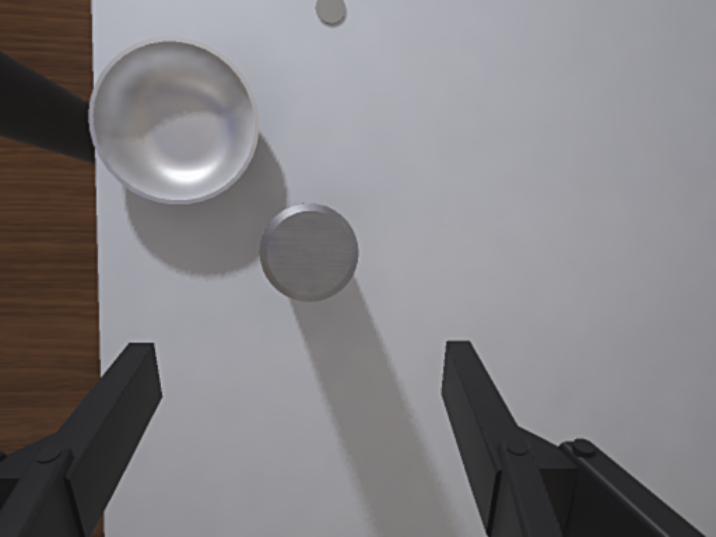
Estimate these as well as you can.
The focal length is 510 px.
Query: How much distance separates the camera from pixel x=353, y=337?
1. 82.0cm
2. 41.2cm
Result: 2.
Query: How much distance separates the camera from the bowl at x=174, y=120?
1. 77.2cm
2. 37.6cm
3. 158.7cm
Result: 2.
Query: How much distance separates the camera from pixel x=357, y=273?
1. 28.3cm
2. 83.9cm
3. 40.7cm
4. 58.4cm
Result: 3.
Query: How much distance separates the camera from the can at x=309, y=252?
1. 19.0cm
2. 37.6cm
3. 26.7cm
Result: 3.
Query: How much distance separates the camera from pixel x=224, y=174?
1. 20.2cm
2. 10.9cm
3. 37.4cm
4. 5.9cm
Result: 3.
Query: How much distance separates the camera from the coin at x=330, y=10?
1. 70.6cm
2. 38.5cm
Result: 2.
